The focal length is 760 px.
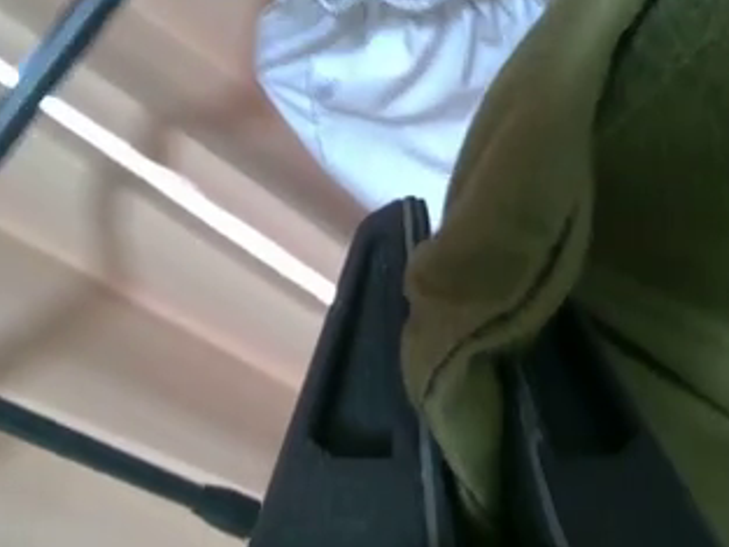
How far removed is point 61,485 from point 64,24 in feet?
1.648

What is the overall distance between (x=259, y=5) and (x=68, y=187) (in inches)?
8.64

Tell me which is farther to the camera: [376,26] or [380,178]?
[380,178]

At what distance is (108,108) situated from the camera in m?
0.603

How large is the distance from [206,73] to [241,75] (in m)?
0.031

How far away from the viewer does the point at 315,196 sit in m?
0.727

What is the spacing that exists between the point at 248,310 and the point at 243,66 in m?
0.243

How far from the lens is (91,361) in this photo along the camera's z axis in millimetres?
713

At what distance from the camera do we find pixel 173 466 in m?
0.766

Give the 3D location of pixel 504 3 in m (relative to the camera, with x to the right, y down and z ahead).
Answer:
(0.092, -0.178, 0.496)

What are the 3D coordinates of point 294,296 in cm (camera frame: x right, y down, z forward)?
(-6.9, 2.3, 76.0)

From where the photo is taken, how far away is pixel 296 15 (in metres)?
0.558

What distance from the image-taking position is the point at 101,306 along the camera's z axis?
0.722 metres

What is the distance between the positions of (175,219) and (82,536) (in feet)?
1.167

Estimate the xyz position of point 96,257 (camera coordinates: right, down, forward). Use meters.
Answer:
(-0.243, -0.015, 0.695)

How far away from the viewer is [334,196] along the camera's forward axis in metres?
0.738

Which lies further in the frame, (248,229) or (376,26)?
(248,229)

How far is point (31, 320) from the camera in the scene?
67.3 centimetres

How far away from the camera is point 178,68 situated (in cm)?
64.0

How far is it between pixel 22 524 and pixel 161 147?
0.398 metres
